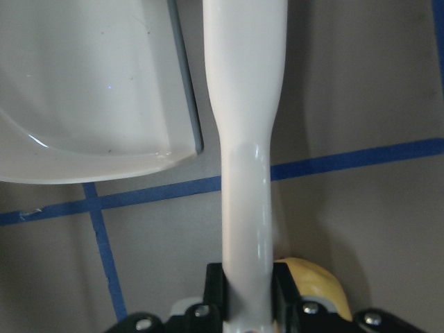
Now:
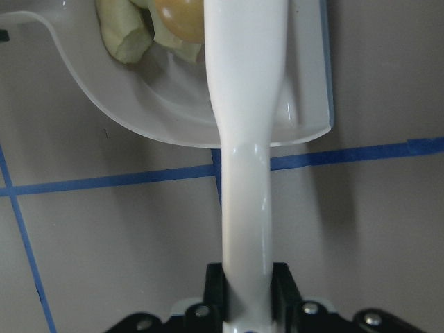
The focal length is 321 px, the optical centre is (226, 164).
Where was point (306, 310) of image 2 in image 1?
on the gripper
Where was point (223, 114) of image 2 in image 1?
moved
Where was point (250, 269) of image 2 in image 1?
moved
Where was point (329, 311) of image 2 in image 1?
on the gripper
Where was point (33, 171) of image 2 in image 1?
out of view
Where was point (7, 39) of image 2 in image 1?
out of view
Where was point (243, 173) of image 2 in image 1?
moved
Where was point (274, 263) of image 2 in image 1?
on the gripper
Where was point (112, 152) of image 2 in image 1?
out of view
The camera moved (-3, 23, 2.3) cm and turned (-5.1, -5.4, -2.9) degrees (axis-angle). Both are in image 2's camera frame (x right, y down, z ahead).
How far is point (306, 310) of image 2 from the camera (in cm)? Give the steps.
Match in image 1: it moves with the camera, so can't triangulate
Depth ~ 11.1 cm
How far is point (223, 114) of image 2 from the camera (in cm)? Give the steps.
Match in image 1: it moved, so can't triangulate
Depth ~ 15.6 cm
